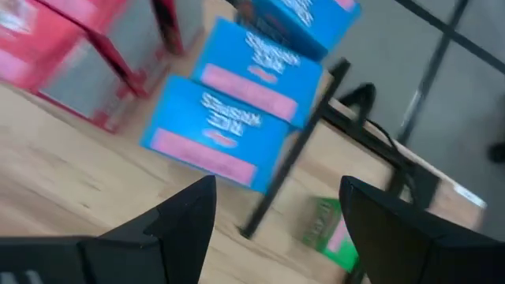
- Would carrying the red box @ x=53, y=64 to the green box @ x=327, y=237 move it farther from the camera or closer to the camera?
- Farther
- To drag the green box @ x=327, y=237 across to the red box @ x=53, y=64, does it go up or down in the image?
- Up
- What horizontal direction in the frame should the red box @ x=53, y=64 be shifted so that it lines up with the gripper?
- Right
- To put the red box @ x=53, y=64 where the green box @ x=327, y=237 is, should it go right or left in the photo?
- Right
